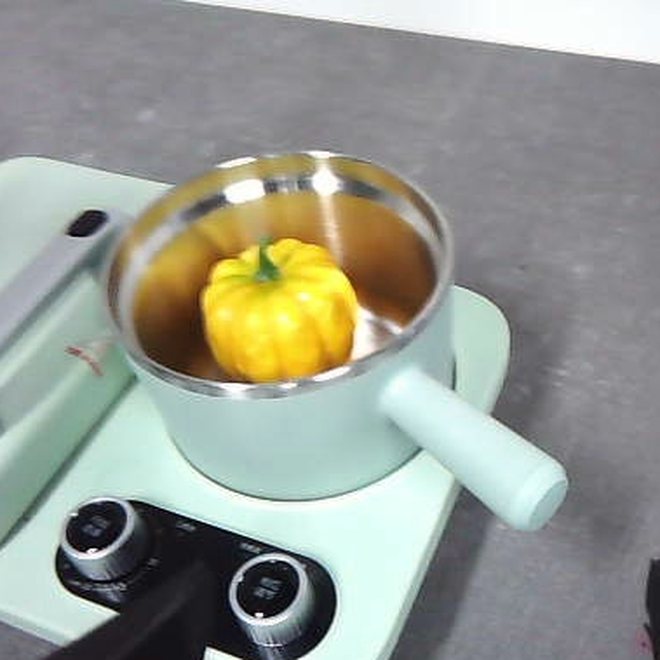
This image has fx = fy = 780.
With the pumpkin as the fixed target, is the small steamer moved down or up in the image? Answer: up
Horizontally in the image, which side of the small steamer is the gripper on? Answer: right
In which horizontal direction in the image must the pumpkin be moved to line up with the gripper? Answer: right
